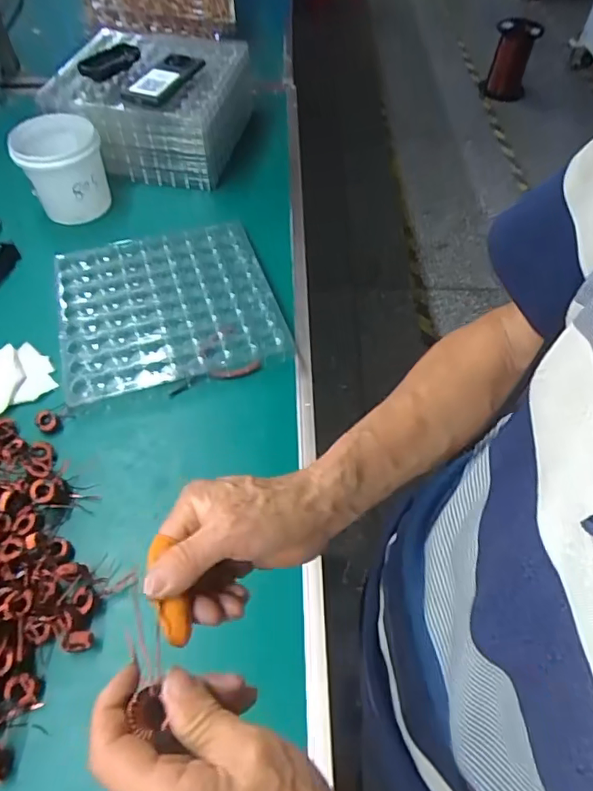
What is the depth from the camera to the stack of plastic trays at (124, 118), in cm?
93.5
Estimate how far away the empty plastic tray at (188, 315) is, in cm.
72.8
